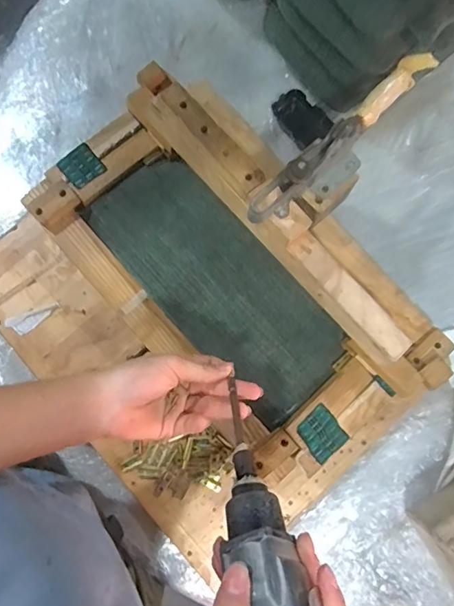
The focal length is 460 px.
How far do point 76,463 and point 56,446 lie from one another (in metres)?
0.24

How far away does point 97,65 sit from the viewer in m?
0.69

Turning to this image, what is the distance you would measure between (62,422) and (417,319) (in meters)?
0.43

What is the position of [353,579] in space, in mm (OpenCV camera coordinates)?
(158, 345, 577)

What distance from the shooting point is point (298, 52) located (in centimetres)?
63.4

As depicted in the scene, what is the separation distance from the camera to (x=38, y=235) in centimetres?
64.1

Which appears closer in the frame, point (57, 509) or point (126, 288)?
point (57, 509)

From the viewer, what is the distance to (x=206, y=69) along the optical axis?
2.321 ft

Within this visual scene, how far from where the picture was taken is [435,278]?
2.128ft

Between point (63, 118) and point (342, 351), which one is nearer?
point (342, 351)

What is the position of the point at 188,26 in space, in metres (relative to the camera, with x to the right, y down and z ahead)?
(-0.058, -0.418, 0.706)

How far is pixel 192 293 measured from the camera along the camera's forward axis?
575 millimetres

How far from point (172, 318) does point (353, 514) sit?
339 mm

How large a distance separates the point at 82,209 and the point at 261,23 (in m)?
0.40

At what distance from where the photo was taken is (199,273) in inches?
22.85

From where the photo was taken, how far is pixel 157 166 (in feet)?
2.00

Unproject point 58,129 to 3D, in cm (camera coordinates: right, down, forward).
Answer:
(-24.6, -25.4, 67.9)

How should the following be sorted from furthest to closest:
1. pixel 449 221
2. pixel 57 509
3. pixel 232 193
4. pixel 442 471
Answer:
pixel 449 221
pixel 442 471
pixel 232 193
pixel 57 509

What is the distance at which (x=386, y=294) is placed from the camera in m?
0.59

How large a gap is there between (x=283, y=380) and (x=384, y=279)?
7.20 inches

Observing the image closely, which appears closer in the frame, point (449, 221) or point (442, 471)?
point (442, 471)

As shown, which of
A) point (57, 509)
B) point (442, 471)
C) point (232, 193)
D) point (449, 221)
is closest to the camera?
point (57, 509)

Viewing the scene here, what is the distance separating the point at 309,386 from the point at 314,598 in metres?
0.29
